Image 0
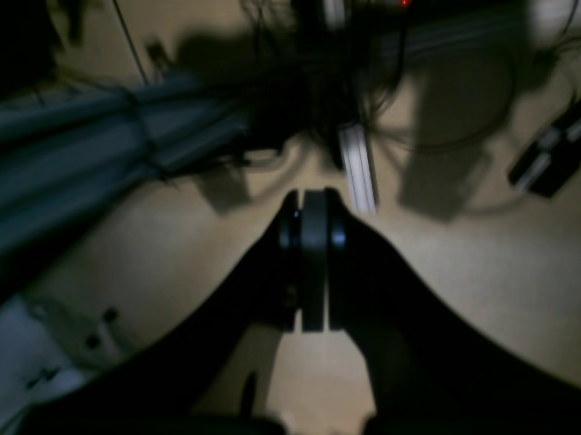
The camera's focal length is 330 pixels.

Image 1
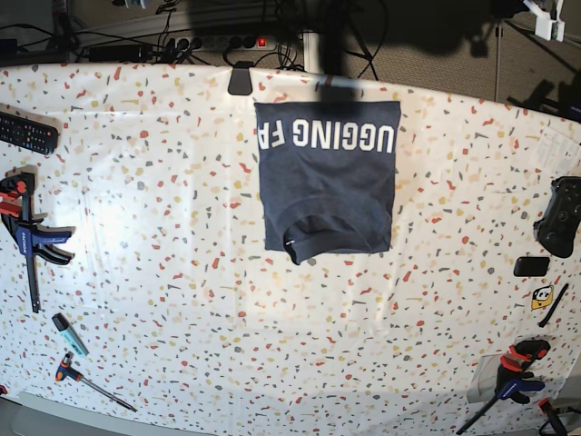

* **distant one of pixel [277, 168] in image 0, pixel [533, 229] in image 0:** pixel [277, 168] in image 0
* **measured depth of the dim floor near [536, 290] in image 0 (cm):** 82.8
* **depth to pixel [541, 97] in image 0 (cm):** 64.1
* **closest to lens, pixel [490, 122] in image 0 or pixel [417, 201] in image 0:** pixel [490, 122] in image 0
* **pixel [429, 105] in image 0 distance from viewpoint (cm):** 72.9
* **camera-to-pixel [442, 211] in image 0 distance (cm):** 82.7
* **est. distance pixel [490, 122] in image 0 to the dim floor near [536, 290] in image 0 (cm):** 47.8
